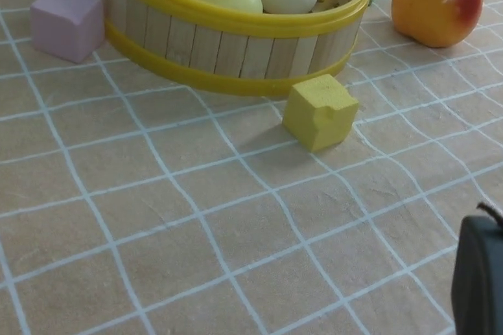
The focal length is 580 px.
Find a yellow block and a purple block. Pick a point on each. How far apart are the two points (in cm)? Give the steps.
Yellow block: at (322, 107), depth: about 38.3 cm
Purple block: at (65, 13), depth: about 38.9 cm
Difference in the image plane: about 18.1 cm
Depth difference = 38.9 - 38.3 = 0.6 cm
Total distance = sqrt(difference in the image plane^2 + depth difference^2) = sqrt(18.1^2 + 0.6^2) = 18.1 cm
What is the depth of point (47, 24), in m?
0.39
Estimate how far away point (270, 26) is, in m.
0.40
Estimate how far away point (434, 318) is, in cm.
31.3
